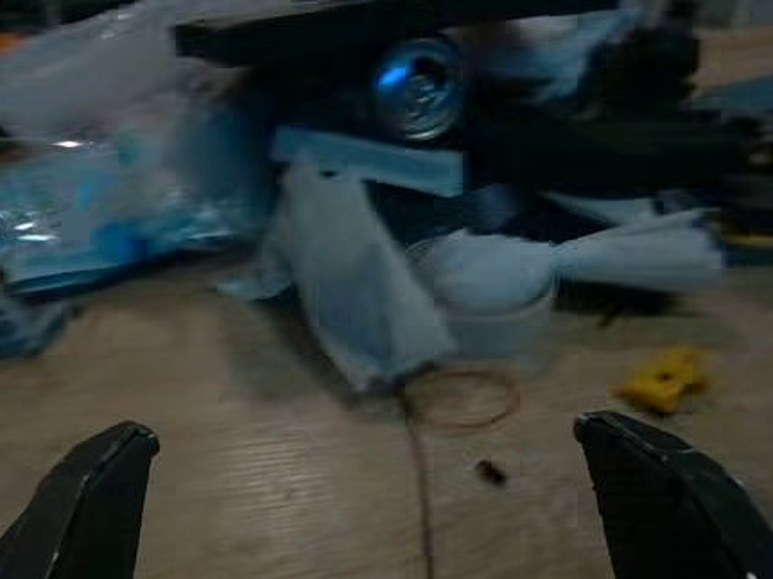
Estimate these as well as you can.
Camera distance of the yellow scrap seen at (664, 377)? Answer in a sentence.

The estimated depth of the yellow scrap seen at (664, 377) from the camera is 32.6 cm.

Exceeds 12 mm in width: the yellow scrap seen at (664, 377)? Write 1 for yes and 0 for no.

1

